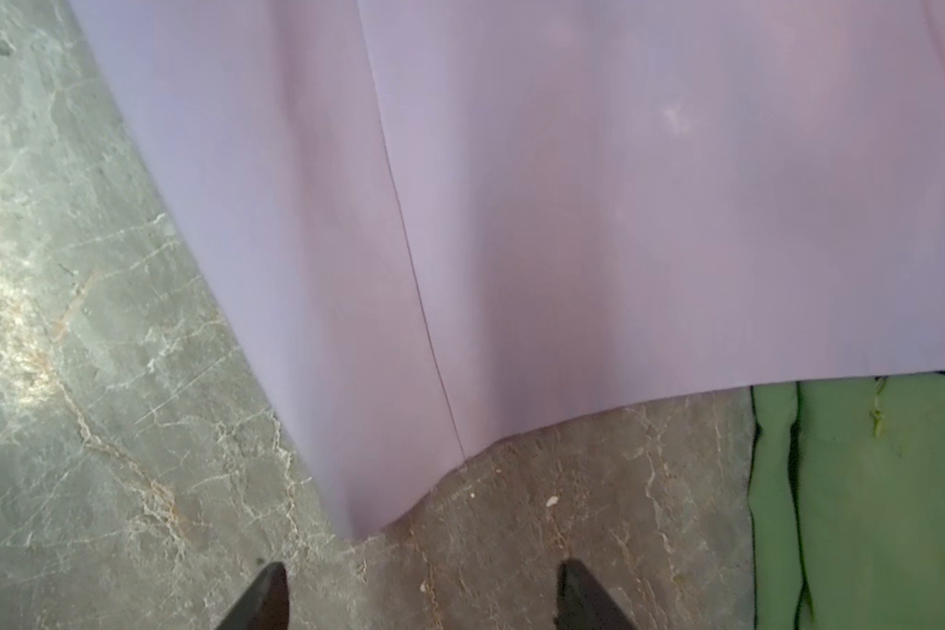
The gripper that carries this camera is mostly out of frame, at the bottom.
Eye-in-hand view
**In the approach direction, what's the distance between the fingertips and the cloth located at (908, 474)?
(A) 4.9 in
(B) 2.7 in**
A

**The cloth located at (908, 474), left of the hand or right of it?
(A) right
(B) left**
A

